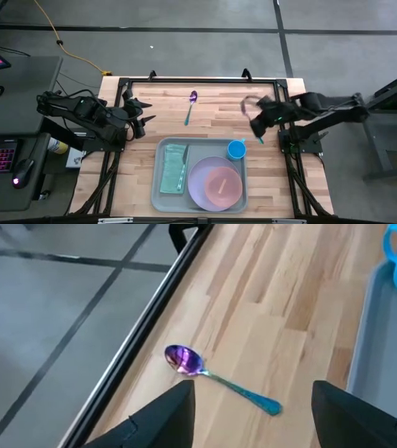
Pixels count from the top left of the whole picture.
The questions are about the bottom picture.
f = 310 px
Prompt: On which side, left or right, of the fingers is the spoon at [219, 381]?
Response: left

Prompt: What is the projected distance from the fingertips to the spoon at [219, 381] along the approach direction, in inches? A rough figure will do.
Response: 13

